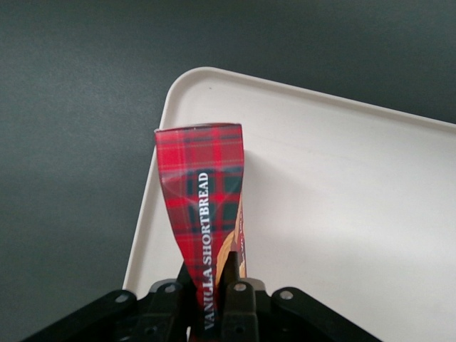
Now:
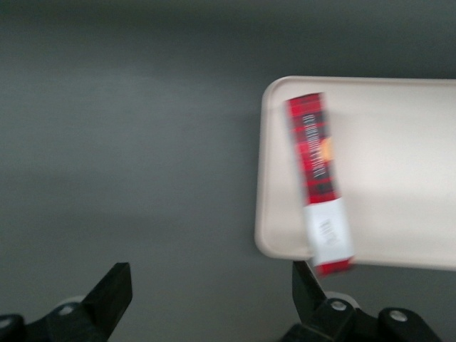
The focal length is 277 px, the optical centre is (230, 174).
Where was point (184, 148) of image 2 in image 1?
[27, 152]
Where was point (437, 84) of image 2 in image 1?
[434, 125]
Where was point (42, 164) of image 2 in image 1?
out of view
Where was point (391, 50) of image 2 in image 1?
[375, 62]
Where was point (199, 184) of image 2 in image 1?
[41, 218]
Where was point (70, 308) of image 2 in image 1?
on the gripper
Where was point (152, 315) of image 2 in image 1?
out of view
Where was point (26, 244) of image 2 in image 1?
out of view
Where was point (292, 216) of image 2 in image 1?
hidden
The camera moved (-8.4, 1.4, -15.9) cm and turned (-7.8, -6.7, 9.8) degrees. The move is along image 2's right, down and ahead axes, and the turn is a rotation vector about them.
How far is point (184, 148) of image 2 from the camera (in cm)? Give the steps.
In image 1: (27, 152)
Lens distortion: small
Corrected for the turn = (27, 152) rotated by (7.8, 6.7, -9.8) degrees = (67, 147)
Shift in x = 67 − 184 = -117 px
Pixels from centre = 67 − 230 = -163 px
Depth = (focal length × move right − pixels from centre × move ahead) / shift = (277 × (-8.4) − (-163) × (-15.9)) / (-117) = (-2326.8 − 2591.7) / (-117) = -4918.5 / (-117) = 42.0 cm
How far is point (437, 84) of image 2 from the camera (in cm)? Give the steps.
In image 1: (434, 125)
Lens distortion: small
Corrected for the turn = (434, 125) rotated by (7.8, 6.7, -9.8) degrees = (483, 35)
Shift in y = 35 − 84 = -49 px
Pixels from centre = 35 − 174 = -139 px
Depth = (focal length × move down − pixels from centre × move ahead) / shift = (277 × 1.4 − (-139) × (-15.9)) / (-49) = (387.8 − 2210.1) / (-49) = -1822.3 / (-49) = 37.2 cm
